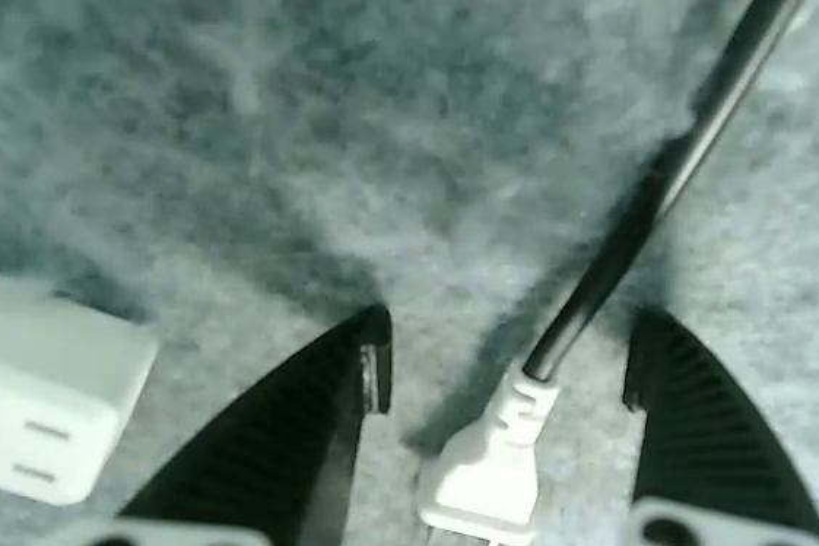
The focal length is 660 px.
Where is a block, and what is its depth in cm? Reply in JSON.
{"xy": [45, 396], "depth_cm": 10.5}
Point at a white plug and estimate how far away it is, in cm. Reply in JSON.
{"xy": [478, 485], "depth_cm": 12.7}
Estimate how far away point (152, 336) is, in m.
0.120
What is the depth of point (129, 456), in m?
0.137
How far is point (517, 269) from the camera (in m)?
0.109
